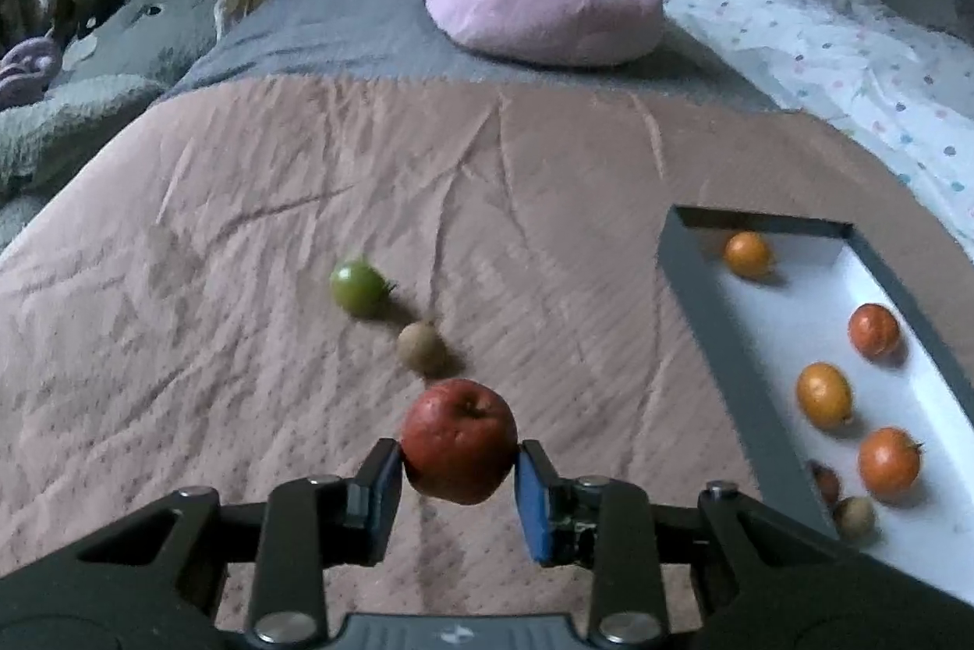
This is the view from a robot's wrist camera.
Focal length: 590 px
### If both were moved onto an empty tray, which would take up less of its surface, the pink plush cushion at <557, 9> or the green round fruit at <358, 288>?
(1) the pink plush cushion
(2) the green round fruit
2

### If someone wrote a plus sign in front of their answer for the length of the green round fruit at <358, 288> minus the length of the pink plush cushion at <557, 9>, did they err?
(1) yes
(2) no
1

